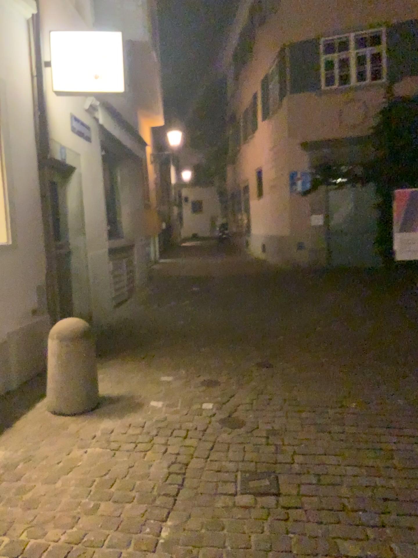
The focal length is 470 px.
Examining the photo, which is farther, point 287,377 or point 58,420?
point 287,377

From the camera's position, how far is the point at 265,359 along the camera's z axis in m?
4.80

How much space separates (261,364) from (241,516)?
2.41m

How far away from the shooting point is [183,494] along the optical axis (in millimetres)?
2496

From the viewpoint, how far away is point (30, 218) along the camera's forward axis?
4.22m

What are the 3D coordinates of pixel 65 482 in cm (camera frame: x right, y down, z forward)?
(-79, 116, 260)

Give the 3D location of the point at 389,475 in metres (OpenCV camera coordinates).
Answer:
(1.04, 1.16, 2.69)

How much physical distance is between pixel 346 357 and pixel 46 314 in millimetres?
3055

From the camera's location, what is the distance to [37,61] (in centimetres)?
442

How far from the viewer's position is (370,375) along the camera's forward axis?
430cm

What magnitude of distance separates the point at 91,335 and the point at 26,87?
2.29 meters

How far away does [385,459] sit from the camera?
2.85m

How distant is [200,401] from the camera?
378 centimetres

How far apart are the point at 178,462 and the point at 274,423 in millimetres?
854

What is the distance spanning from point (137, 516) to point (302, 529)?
0.80 meters

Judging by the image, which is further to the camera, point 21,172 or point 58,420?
point 21,172

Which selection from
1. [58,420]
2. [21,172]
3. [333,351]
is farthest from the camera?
[333,351]

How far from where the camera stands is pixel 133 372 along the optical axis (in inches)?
175

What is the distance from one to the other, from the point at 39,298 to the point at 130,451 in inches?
80.6

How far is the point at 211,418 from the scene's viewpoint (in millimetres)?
3449

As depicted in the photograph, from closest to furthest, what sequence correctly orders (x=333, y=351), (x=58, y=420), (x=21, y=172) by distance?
1. (x=58, y=420)
2. (x=21, y=172)
3. (x=333, y=351)

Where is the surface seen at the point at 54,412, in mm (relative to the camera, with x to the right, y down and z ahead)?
(-1140, 1030, 3471)

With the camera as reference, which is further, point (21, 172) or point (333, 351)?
point (333, 351)
